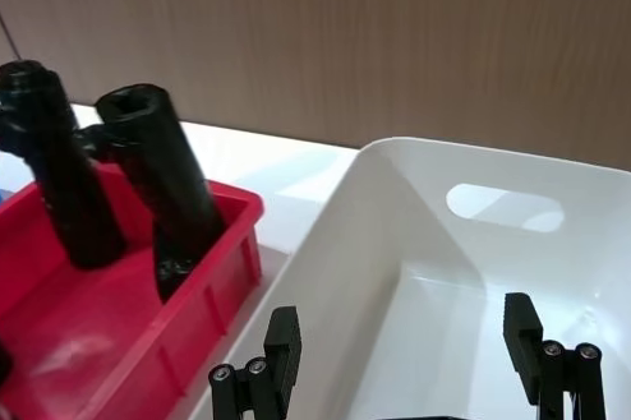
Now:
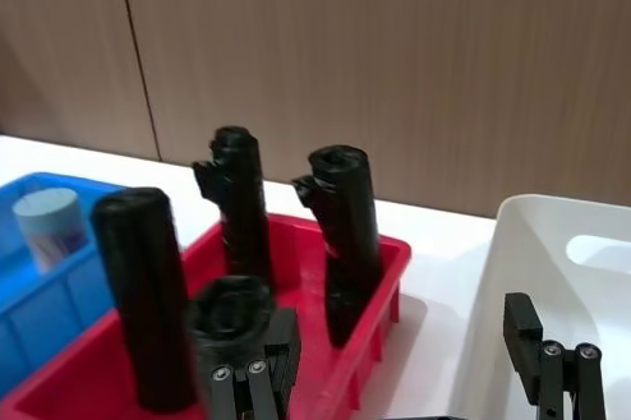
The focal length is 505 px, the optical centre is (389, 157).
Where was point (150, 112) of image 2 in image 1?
[9, 39]
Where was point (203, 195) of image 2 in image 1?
[0, 149]
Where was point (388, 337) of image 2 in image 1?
[243, 303]
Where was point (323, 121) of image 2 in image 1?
[202, 47]
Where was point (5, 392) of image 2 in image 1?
out of view
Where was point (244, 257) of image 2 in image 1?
[69, 216]
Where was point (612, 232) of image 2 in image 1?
[496, 181]
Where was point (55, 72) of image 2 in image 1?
out of view
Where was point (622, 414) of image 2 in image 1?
[492, 388]
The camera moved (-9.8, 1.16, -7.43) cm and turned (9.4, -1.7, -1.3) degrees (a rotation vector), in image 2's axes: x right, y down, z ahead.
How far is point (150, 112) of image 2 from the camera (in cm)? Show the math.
Match in image 1: (9, 39)
Lens distortion: small
Without the rotation = (9, 39) rotated by (-9.4, 1.7, 1.3) degrees = (43, 117)
Shift in x = 43 - 150 = -107 px
Pixels from centre = 43 - 389 = -346 px
Depth = (focal length * move right - pixels from centre * move ahead) / shift = (505 * (-9.8) - (-346) * (-7.43)) / (-107) = (-4949 - 2570.78) / (-107) = -7519.78 / (-107) = 70.3 cm
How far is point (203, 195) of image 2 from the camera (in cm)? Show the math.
Match in image 1: (0, 149)
Lens distortion: small
Without the rotation = (0, 149) rotated by (-9.4, 1.7, 1.3) degrees = (19, 223)
Shift in x = 19 - 203 = -184 px
Pixels from centre = 19 - 389 = -370 px
Depth = (focal length * move right - pixels from centre * move ahead) / shift = (505 * (-9.8) - (-370) * (-7.43)) / (-184) = (-4949 - 2749.1) / (-184) = -7698.1 / (-184) = 41.8 cm
